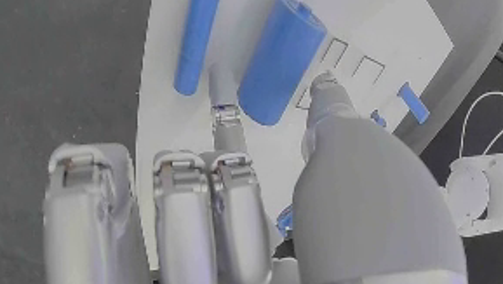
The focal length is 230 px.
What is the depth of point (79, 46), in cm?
9.4
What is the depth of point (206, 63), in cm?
13.8
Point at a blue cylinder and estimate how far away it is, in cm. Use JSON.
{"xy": [289, 39], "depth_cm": 12.3}
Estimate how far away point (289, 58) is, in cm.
12.8
